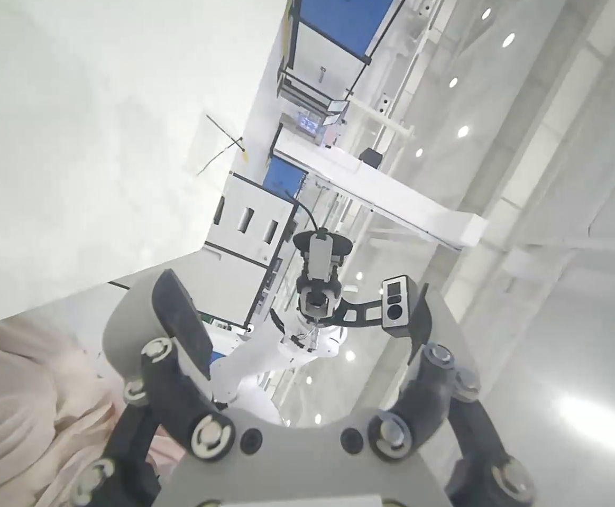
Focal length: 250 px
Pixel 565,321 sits 98in from the camera.
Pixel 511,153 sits 134in from the camera.
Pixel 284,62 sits 136in from the camera.
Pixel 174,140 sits 12in from the camera.
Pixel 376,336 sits 159in from the camera.
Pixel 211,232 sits 44in from the camera.
